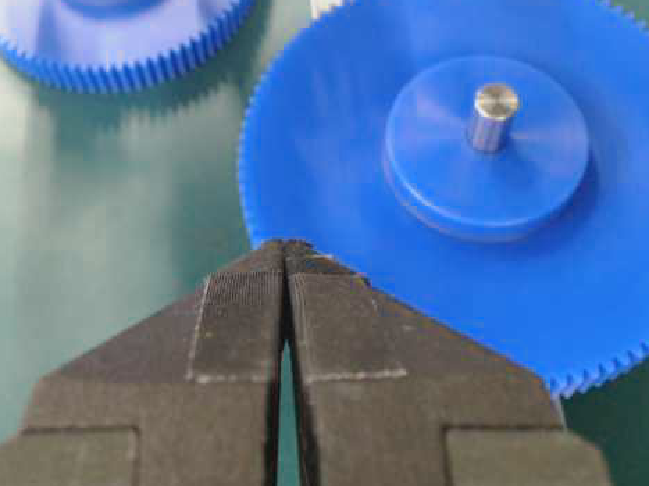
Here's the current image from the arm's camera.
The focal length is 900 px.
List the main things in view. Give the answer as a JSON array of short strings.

["blue gear with raised hub", "blue gear partly out of frame", "metal pin", "dark gripper jaws", "green surface"]

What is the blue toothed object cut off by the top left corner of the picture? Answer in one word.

Gear

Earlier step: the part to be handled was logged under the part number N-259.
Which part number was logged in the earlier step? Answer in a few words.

Part number N-259

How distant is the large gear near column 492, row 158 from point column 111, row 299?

Around 14 centimeters.

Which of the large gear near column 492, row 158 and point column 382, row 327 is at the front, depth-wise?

Point column 382, row 327.

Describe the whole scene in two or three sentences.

Two blue toothed wheels are seen from above over a dark green surface, one at the right and one partly cut off at the top left. The one at the right has a raised round hub with a shiny metal pin sticking up from it. The dark jaws of a gripper reach in from the bottom, with their tips close together.

